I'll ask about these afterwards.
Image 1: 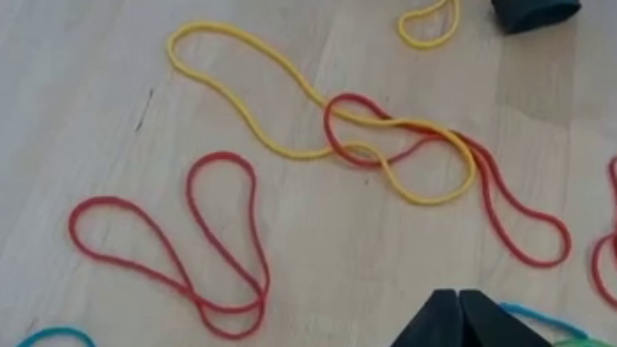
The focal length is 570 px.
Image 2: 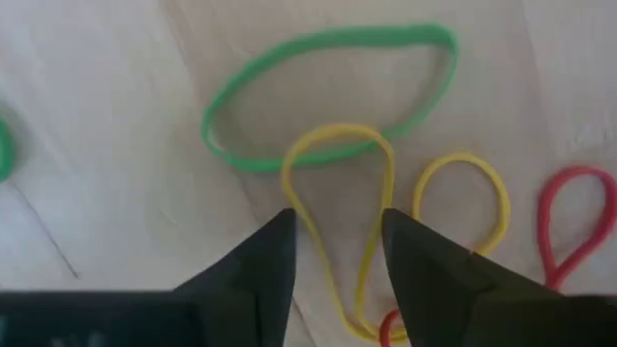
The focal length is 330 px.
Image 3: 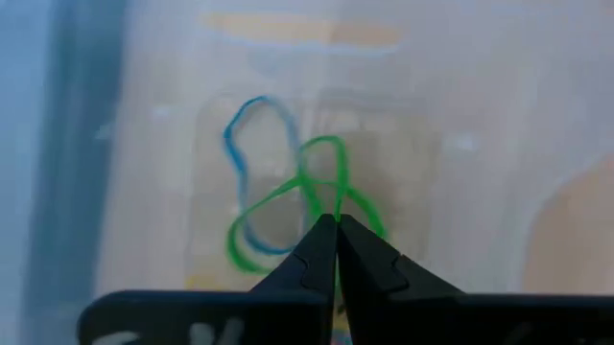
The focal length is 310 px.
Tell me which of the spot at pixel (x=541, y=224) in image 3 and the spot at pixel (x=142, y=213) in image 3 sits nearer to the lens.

The spot at pixel (x=541, y=224) in image 3

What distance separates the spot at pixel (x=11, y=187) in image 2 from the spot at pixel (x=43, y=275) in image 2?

3.0 cm

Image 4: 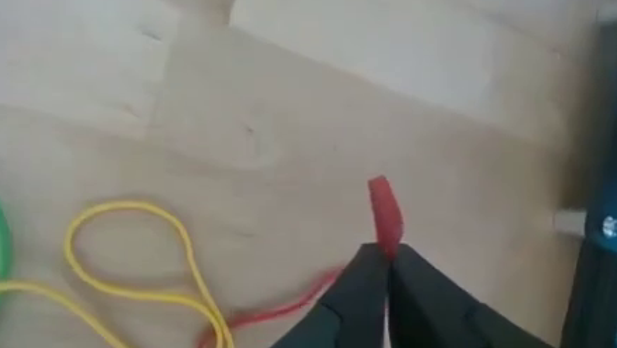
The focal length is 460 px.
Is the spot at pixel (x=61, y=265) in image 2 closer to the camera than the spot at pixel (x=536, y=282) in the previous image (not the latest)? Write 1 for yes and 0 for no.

1

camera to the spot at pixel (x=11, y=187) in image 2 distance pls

9.9 cm

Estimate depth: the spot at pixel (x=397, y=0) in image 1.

31.5 cm

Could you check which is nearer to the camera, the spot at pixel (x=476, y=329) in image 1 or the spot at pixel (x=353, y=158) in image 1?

The spot at pixel (x=476, y=329) in image 1

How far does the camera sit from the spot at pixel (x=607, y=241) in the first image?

27.7 cm

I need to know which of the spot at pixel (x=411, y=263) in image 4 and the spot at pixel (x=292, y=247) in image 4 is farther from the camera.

The spot at pixel (x=292, y=247) in image 4

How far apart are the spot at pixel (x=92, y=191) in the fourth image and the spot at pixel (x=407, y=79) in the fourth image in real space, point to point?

12.1 cm

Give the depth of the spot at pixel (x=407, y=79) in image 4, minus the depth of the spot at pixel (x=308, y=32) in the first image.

-11.1 cm

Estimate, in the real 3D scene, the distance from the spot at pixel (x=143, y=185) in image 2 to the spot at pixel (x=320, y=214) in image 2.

5.4 cm

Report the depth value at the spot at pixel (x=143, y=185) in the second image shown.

10.0 cm

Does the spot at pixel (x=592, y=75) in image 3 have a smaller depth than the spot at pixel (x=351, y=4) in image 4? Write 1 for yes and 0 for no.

1

